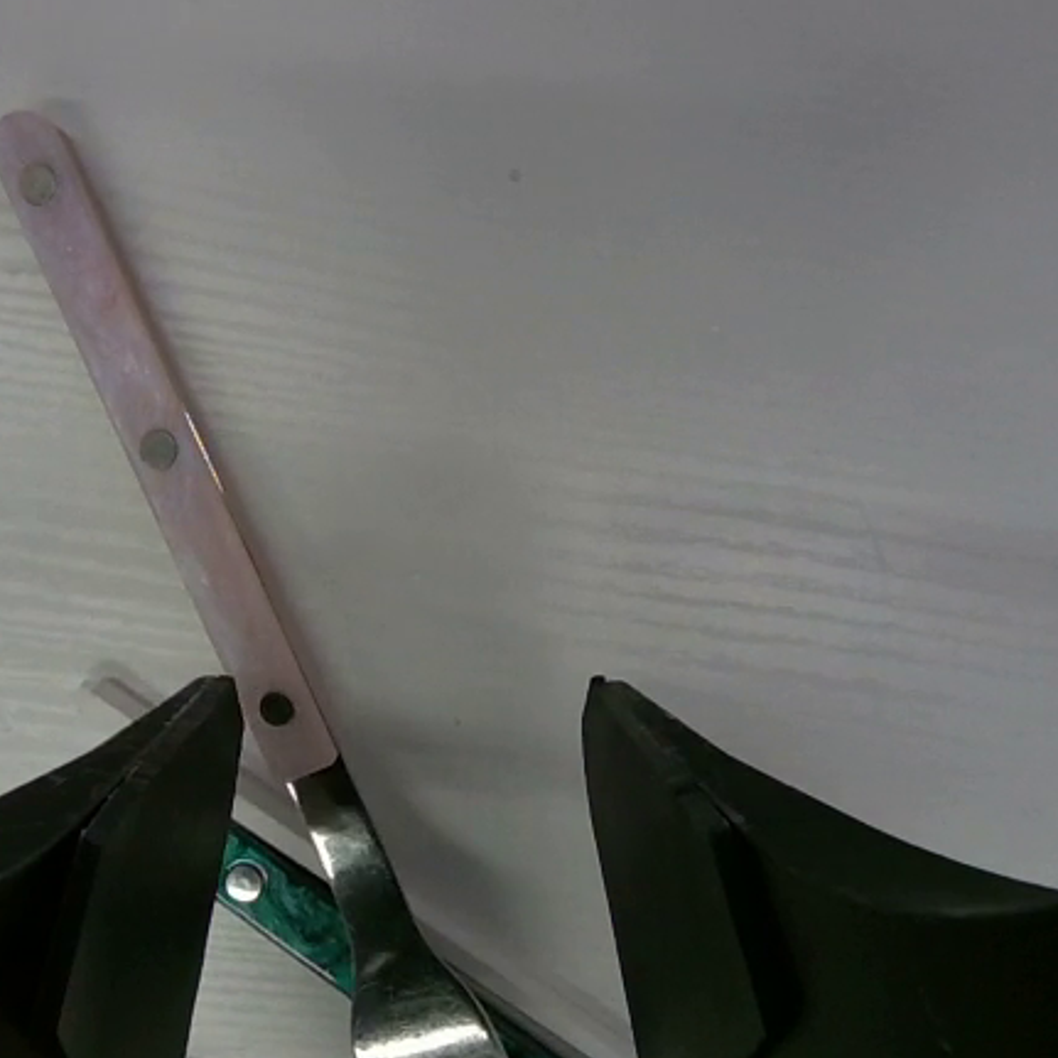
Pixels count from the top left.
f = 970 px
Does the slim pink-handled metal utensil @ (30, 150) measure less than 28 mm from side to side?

Yep.

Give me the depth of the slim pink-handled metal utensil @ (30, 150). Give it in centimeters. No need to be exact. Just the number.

16

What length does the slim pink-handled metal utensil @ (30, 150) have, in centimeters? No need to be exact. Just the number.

12

